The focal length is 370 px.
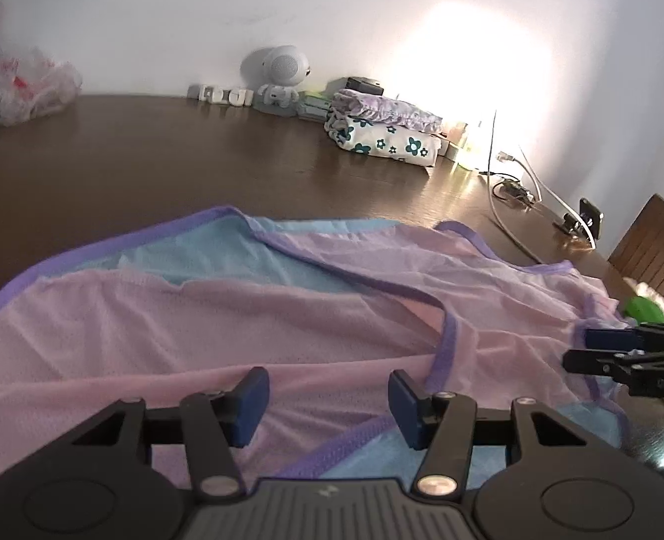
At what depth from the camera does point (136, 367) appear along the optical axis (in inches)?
5.95

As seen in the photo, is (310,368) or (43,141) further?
(43,141)

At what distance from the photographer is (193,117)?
508mm

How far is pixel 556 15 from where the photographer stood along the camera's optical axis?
628mm

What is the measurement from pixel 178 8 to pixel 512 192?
0.73m

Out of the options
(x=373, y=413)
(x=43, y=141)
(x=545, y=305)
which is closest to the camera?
(x=373, y=413)

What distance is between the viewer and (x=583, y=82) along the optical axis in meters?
0.75

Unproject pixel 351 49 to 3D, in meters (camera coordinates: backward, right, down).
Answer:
(-0.647, 0.039, -0.442)

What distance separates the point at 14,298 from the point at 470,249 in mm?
366

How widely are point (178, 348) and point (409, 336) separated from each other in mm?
132

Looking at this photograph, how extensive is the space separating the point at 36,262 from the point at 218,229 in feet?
0.44

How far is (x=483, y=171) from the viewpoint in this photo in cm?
69.4

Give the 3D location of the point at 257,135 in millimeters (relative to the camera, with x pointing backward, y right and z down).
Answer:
(-495, -105, -191)

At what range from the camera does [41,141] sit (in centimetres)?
33.5

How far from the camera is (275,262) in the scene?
0.24 meters

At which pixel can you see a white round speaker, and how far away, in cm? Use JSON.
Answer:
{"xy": [279, 75], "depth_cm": 60.0}

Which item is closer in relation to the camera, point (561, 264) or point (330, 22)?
point (561, 264)

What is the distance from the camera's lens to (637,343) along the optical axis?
226 mm

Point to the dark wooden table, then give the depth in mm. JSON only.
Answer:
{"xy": [140, 163], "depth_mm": 334}
